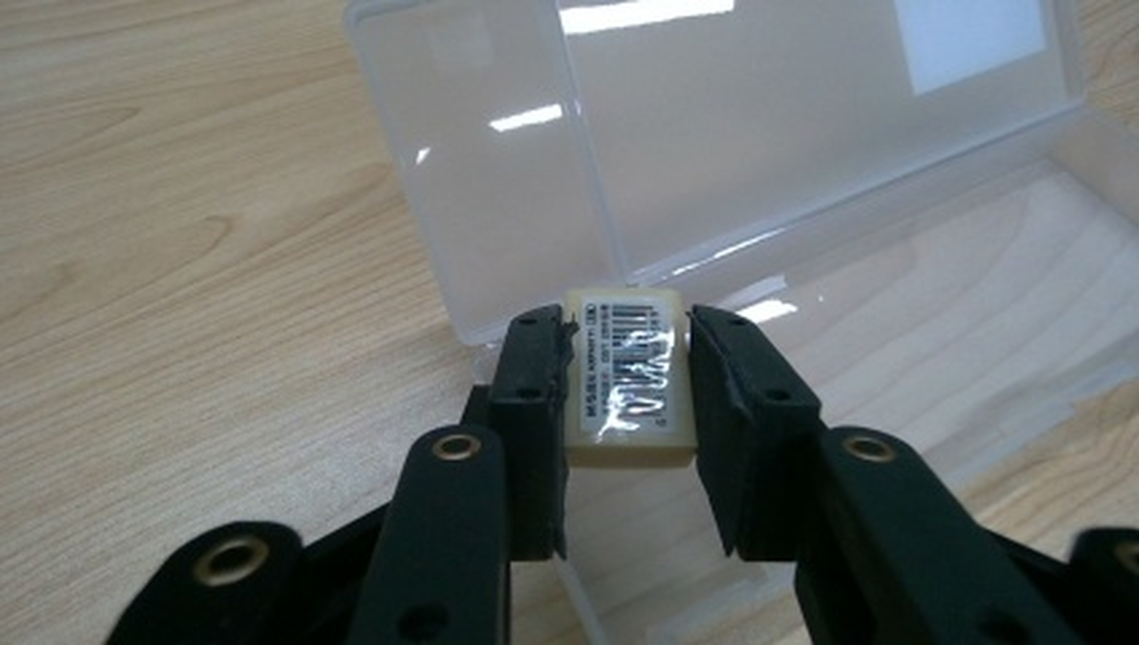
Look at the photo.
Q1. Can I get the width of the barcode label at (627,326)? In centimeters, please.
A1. 1.6 centimeters

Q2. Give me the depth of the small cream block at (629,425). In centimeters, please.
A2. 9.4 centimeters

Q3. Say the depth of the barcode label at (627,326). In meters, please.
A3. 0.109 meters

